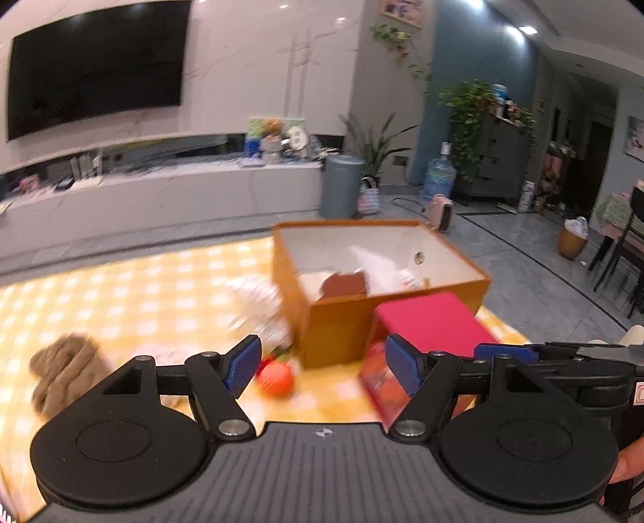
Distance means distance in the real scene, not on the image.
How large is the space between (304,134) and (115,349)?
1.809m

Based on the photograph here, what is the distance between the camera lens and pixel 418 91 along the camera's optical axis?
6.769 ft

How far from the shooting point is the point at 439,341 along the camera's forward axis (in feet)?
0.902

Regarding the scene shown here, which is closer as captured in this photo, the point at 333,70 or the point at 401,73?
the point at 333,70

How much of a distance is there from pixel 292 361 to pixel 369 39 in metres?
2.207

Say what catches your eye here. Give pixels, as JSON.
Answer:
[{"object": "brown furry toy", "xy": [66, 371]}]

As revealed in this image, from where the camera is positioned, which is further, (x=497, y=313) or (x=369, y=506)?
(x=497, y=313)

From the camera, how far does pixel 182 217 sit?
5.124ft

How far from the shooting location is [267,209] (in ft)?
5.910

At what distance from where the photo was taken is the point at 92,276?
0.453m

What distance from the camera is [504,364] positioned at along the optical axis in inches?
3.22

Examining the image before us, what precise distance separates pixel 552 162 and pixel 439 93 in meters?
2.969

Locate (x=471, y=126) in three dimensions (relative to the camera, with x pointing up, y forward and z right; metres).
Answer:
(1.255, 2.213, 1.303)

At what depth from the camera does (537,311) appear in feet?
4.027

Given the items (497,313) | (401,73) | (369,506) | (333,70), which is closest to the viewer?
(369,506)

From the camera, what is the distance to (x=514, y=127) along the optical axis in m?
2.370

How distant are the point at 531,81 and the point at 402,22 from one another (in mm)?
2233

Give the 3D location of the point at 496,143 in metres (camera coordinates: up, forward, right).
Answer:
(1.187, 2.335, 1.637)
